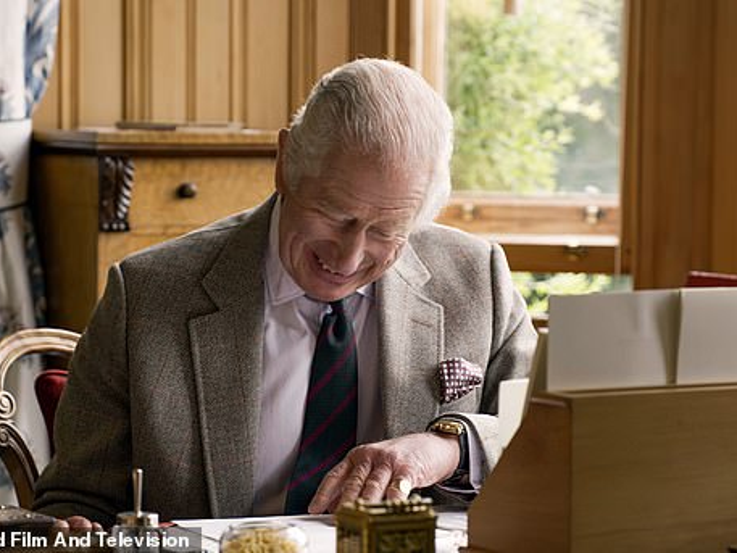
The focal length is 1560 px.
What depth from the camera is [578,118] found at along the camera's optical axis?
4200mm

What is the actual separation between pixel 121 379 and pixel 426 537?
0.93 m

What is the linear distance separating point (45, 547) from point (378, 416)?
0.75m

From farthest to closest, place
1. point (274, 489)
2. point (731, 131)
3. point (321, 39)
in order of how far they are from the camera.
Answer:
point (321, 39), point (731, 131), point (274, 489)

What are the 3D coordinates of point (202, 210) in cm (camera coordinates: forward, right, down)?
(392, -42, -17)

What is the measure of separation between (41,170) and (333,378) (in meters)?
1.94

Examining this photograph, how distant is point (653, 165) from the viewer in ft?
12.9

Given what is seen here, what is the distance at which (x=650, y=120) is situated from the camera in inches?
155

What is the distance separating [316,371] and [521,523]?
2.63 feet

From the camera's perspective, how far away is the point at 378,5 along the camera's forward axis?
436 centimetres

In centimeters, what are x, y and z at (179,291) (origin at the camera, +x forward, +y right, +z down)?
(236, -29, 2)

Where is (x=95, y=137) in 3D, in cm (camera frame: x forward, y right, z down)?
(379, -66, -34)

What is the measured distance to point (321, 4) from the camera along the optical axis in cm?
445

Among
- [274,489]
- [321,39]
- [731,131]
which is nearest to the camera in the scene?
[274,489]

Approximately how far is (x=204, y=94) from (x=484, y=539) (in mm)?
2896

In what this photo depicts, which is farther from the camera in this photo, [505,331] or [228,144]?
[228,144]

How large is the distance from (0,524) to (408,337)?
2.74ft

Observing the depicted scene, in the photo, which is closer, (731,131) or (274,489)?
(274,489)

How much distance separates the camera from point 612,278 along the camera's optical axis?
413 centimetres

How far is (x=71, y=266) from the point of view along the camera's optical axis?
3.99 m

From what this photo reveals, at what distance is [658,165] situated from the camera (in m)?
3.92

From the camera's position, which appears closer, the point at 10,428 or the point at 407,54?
the point at 10,428

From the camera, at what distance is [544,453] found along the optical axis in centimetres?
156
